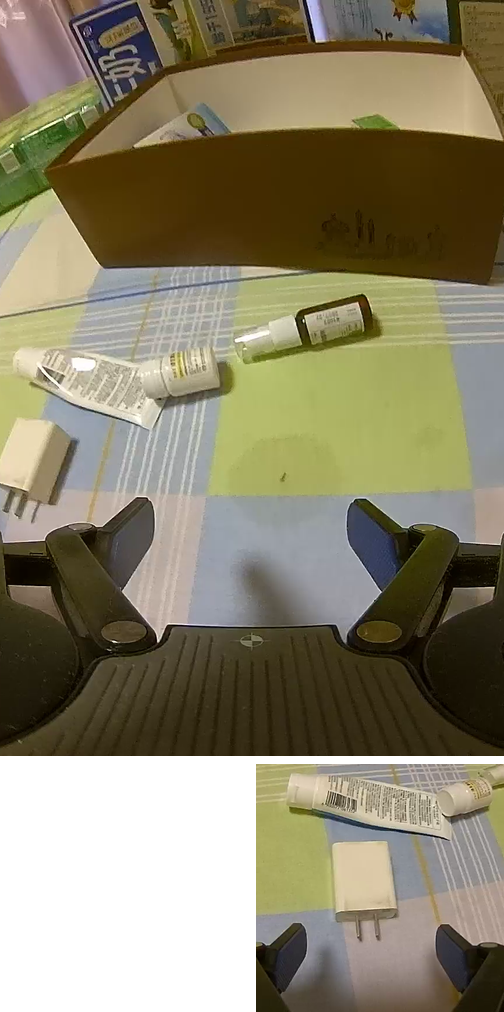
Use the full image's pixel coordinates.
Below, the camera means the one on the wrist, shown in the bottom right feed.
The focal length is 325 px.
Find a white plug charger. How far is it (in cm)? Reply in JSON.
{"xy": [364, 881], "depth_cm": 21.8}
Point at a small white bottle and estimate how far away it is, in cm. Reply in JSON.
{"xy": [466, 796], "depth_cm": 26.1}
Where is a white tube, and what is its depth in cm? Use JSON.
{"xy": [371, 801], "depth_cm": 26.6}
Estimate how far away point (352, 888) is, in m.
0.215
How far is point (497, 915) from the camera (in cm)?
24.5
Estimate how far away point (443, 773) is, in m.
0.307
